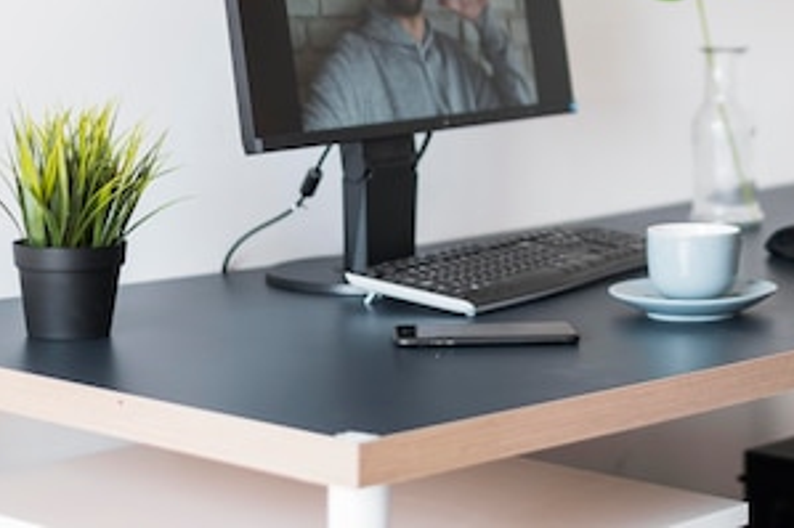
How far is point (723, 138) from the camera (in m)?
2.61
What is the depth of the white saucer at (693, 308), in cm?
192.4
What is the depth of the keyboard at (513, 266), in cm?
207.6
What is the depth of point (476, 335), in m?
1.80
